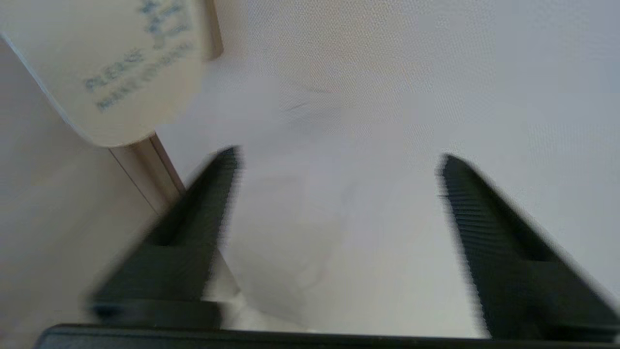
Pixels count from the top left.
Find the depth of point x=566, y=198. (in inches)
9.0 in.
I'm trying to figure out how much farther back point x=393, y=169 is than point x=567, y=79. Any idea in inches?
4.3 in.
How far is point x=416, y=14 from me, looking through this camera in inches?
6.8 in.
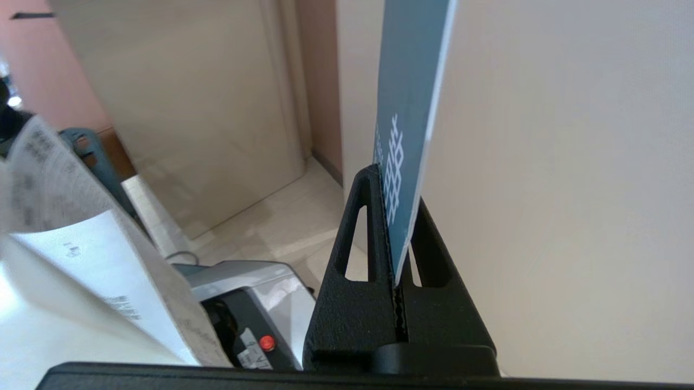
Find the depth of point x=575, y=92. (in inches)
12.3 in.
How far is point x=196, y=267 from me, looking through this camera in inches?
30.6 in.
